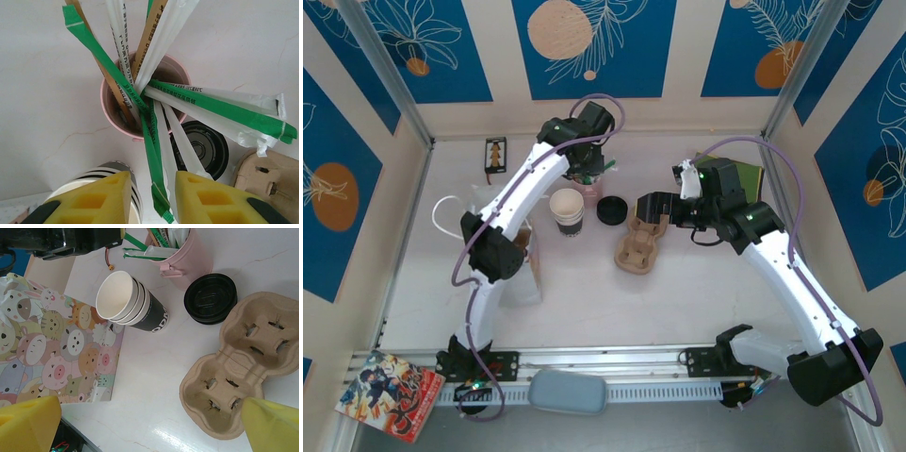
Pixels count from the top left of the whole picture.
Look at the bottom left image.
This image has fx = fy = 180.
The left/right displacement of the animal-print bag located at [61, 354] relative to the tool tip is 16.3 cm left.
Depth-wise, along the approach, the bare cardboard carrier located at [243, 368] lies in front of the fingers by 13.7 cm.
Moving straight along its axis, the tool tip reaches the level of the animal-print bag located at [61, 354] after 21.4 cm.
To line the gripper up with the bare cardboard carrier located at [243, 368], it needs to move 12.6 cm right.
